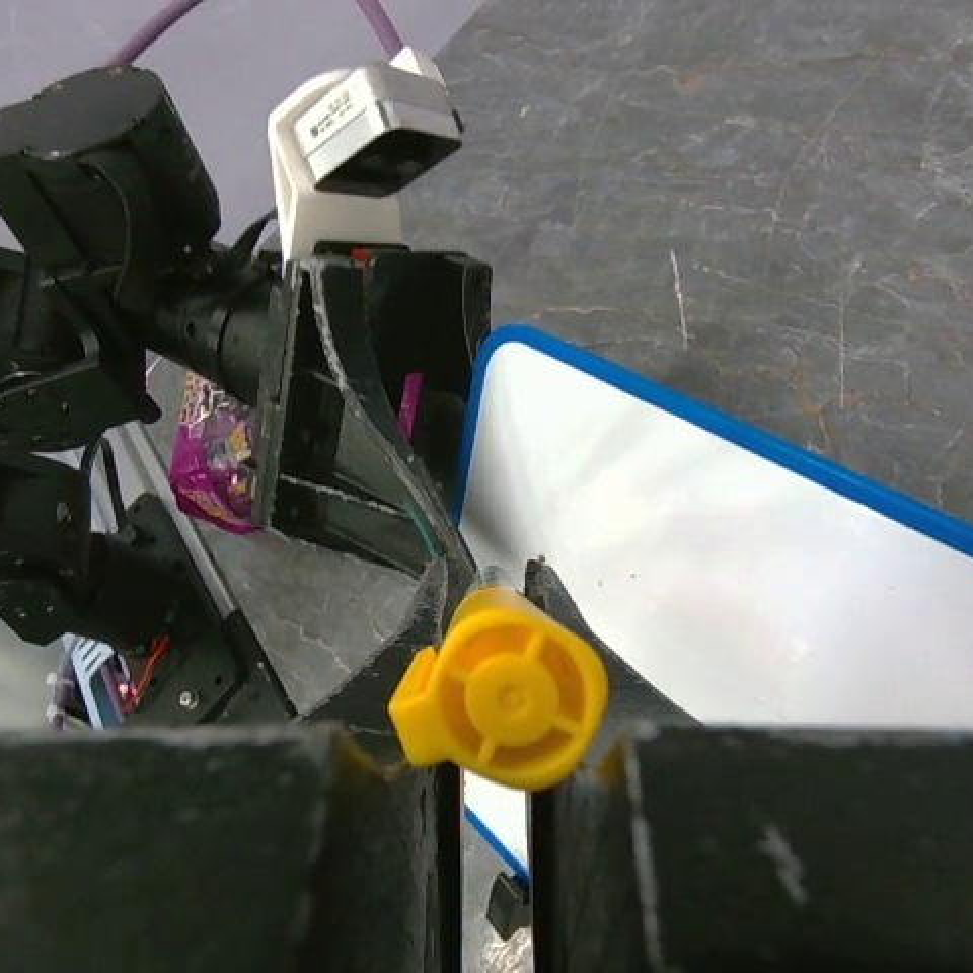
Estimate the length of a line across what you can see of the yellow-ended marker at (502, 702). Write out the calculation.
Actual size ≈ 1.5 cm
Edges: (458, 762), (561, 624)
Apparent size = √((561 - 458)² + (762 - 624)²) = 172 px
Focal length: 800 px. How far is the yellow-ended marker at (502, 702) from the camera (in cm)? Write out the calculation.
Depth = focal length · actual size / apparent size = 800 · 1.5 / 172 = 7.0 cm
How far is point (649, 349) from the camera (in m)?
0.428
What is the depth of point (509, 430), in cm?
27.8
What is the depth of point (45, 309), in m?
0.308
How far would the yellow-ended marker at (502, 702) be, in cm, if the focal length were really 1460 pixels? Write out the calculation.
Depth = focal length · actual size / apparent size = 1460 · 1.5 / 172 = 12.7 cm
